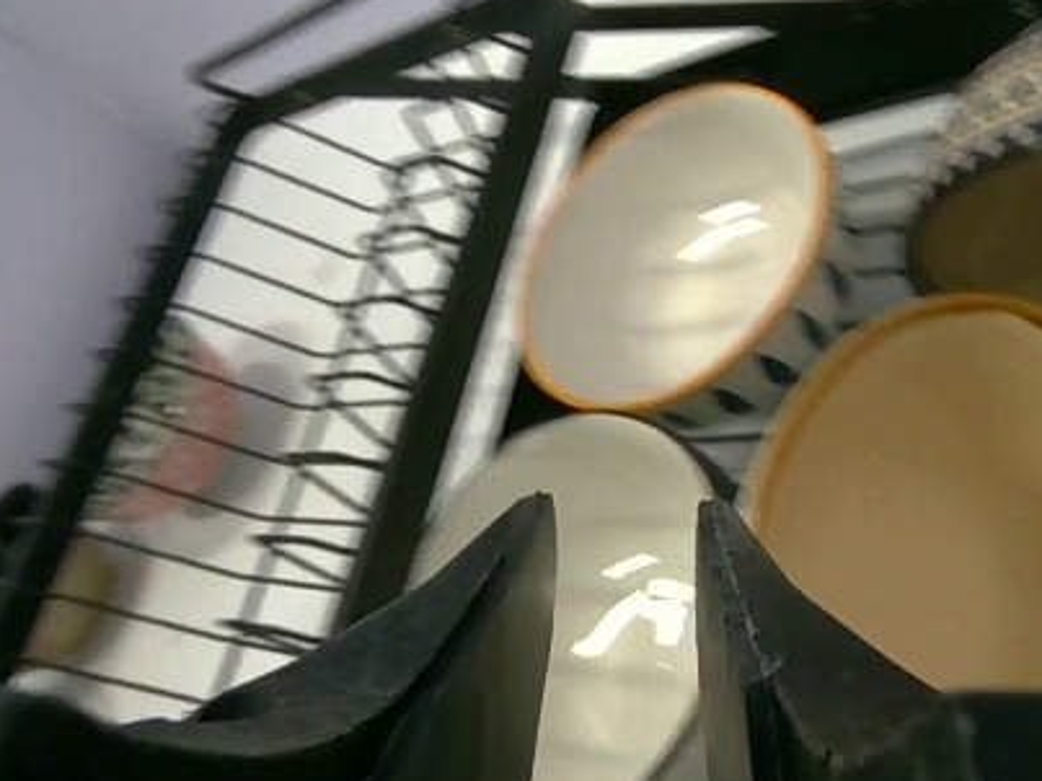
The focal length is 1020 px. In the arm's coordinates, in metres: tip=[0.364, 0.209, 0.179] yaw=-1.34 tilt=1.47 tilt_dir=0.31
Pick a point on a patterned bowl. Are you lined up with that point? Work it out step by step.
Patterned bowl: pixel (683, 280)
Going straight down, the gripper lands at: (1020, 744)
Gap right in the image ≈ -0.075 m
Gap up in the image ≈ 0.160 m
Image right, in the arm's axes = (cos(yaw), sin(yaw)) = (cos(-1.34), sin(-1.34)) = (0.229, -0.973)
Image up, in the arm's axes = (-sin(yaw), cos(yaw)) = (0.973, 0.229)
Move = gap right × image right + gap up × image up = -0.075 × (0.229, -0.973) + 0.160 × (0.973, 0.229) = (0.139, 0.110) m
Goal = tip + move = (0.364, 0.209) + (0.139, 0.110) = (0.503, 0.319) m
Distance to move = √(0.139² + 0.110²) = 0.177 m
Lined up (within 0.02 m)? 0.177 ≥ 0.02, so no
